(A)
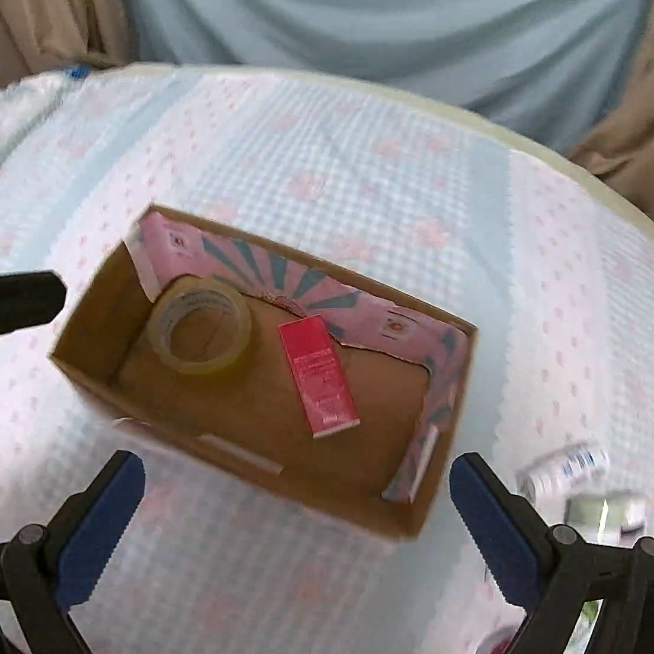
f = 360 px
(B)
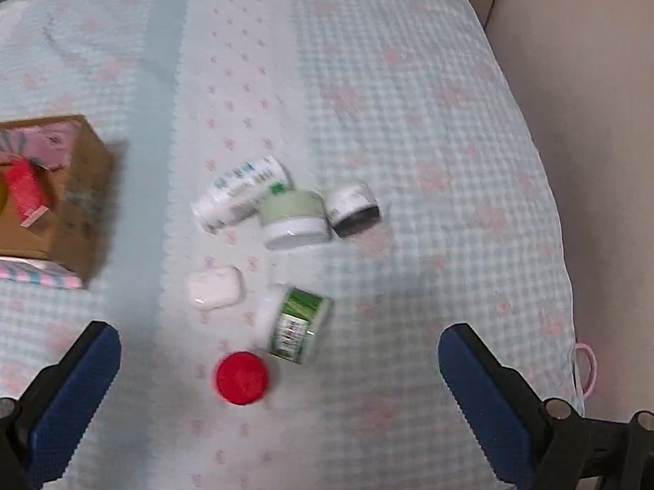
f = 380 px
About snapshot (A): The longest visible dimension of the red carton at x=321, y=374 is 9.9 centimetres.
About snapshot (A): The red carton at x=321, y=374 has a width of 3.9 centimetres.
